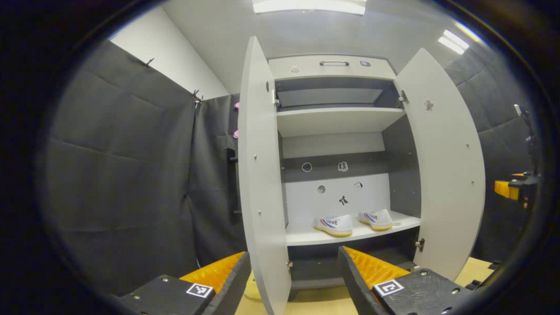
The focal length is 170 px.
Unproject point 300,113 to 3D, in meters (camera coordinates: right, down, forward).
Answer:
(0.066, -0.169, 0.544)

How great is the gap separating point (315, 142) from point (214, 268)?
29.14 inches

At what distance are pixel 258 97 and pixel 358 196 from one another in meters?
0.65

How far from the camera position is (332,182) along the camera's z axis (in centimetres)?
73.0

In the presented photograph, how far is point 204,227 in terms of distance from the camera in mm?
962

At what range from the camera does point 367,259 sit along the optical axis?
0.330 ft

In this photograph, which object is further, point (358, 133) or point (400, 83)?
point (358, 133)

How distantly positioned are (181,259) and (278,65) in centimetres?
129.7

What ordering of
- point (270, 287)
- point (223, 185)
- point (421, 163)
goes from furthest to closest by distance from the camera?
point (223, 185) → point (421, 163) → point (270, 287)

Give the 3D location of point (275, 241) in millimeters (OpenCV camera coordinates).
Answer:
(-14, 204, 315)

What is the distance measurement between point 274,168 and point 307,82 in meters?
0.41

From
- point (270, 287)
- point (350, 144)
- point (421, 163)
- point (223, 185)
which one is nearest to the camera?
point (270, 287)

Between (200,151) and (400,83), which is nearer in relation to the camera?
(400,83)

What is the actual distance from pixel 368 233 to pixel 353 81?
0.63 metres

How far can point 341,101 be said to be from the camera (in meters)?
0.73

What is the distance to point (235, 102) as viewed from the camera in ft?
4.05

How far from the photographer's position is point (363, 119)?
0.58m

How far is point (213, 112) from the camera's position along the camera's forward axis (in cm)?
121.5

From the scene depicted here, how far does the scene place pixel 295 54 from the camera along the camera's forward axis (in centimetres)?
56.8

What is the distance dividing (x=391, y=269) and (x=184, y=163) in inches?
47.64

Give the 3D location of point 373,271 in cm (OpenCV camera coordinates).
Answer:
(6.9, 9.6, 8.1)

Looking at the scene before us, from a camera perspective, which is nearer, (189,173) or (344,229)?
(344,229)

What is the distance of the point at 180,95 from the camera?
1027 millimetres
